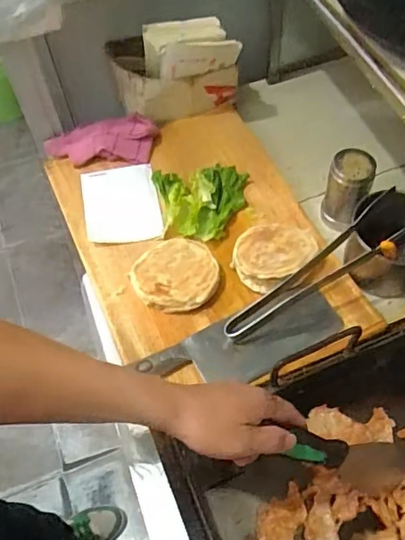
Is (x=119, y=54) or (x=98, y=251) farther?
(x=119, y=54)

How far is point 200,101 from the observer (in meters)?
0.894

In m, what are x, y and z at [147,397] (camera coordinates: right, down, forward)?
(-0.045, 0.107, 0.424)

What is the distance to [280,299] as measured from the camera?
65.7 centimetres

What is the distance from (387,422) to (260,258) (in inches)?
10.84

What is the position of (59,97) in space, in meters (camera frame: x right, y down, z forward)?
(-0.231, -0.277, 0.888)

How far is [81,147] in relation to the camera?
2.824 ft

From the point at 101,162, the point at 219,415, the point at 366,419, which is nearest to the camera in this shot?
the point at 219,415

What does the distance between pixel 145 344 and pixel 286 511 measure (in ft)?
0.869

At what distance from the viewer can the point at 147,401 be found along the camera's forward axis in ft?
1.393

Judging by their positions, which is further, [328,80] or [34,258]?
[34,258]

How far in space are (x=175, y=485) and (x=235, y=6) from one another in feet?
2.354

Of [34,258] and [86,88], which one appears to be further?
[34,258]

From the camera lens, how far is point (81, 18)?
765mm

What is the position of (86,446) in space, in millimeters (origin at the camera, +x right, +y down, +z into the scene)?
(-312, 483, 1392)

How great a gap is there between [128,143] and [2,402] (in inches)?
20.94

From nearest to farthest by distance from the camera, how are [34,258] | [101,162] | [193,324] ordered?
[193,324], [101,162], [34,258]

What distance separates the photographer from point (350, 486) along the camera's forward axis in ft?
1.847

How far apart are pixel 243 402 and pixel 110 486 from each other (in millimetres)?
1041

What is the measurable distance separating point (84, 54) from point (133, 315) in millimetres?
407

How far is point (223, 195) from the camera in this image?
0.777 meters

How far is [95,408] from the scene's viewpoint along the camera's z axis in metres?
0.426

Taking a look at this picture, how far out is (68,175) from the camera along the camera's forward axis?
85.1cm
